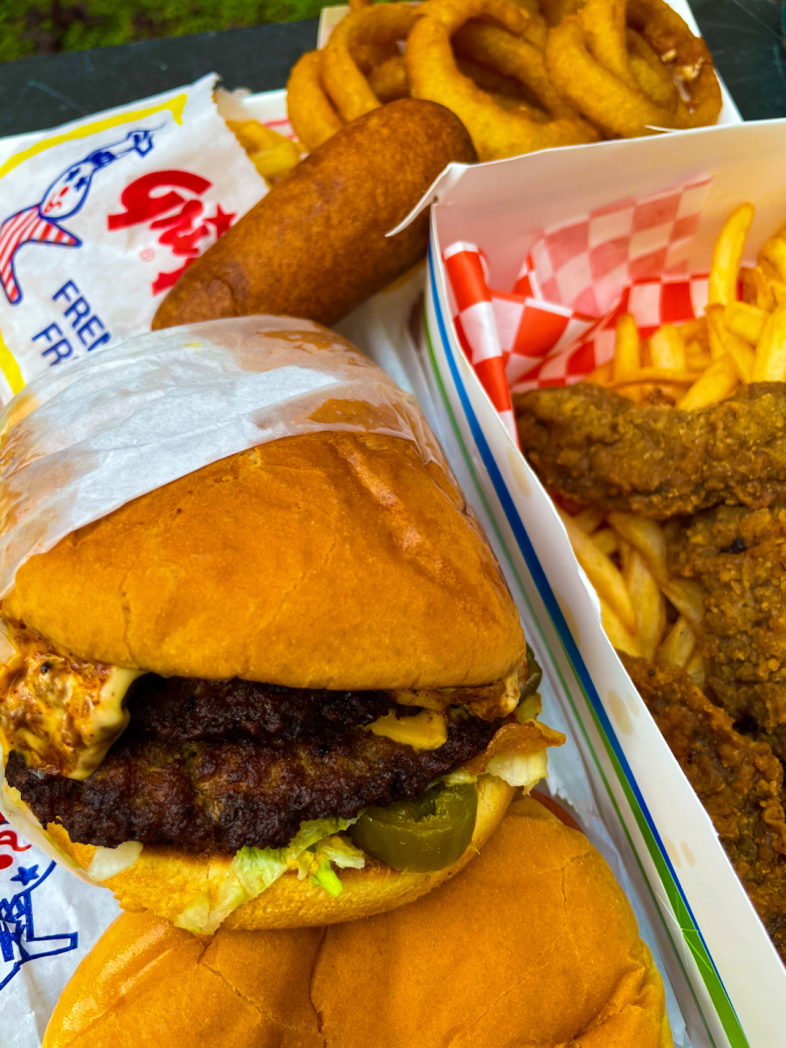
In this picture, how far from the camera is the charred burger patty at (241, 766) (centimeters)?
23.6 cm
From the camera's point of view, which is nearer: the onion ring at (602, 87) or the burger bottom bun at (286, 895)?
The burger bottom bun
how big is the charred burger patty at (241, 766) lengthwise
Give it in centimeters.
10.9 cm
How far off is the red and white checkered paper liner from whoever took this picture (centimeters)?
34.6 cm
